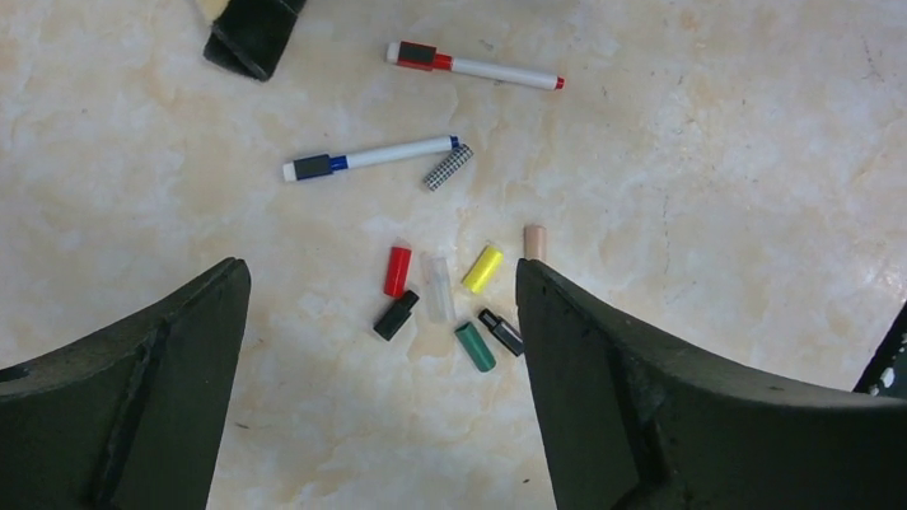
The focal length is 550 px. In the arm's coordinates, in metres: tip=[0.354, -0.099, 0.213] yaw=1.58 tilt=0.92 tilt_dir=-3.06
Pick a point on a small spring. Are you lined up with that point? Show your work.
Small spring: pixel (459, 157)
Where the gripper would land if lowered vertically: (407, 250)
Offset right in the image ≈ 0.033 m
Offset up in the image ≈ 0.059 m
Image right, in the arm's axes = (cos(yaw), sin(yaw)) = (cos(1.58), sin(1.58)) = (-0.009, 1.000)
Image up, in the arm's axes = (-sin(yaw), cos(yaw)) = (-1.000, -0.009)
Move = offset right × image right + offset up × image up = 0.033 × (-0.009, 1.000) + 0.059 × (-1.000, -0.009) = (-0.059, 0.032) m
New position = tip + move = (0.354, -0.099) + (-0.059, 0.032) = (0.295, -0.067) m
Length of the move = √((-0.059)² + 0.032²) = 0.067 m
Lined up (within 0.02 m)? 0.067 ≥ 0.02, so no
